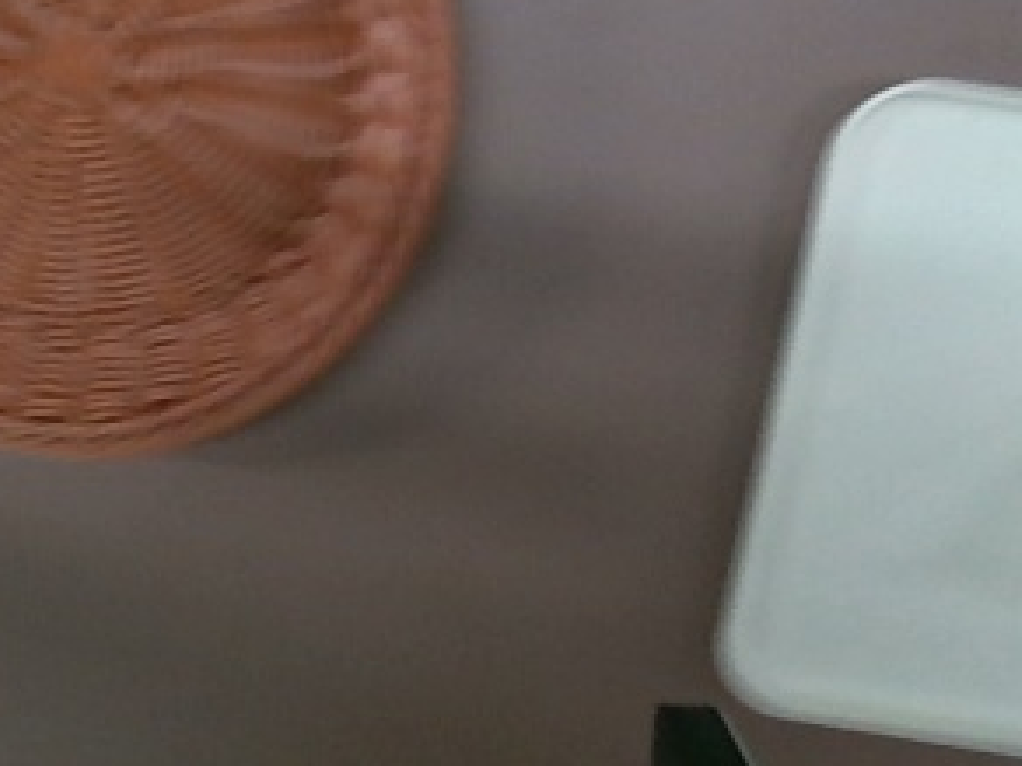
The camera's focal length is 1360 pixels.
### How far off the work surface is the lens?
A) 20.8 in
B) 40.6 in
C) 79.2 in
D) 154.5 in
A) 20.8 in

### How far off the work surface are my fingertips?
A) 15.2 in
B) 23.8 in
A) 15.2 in

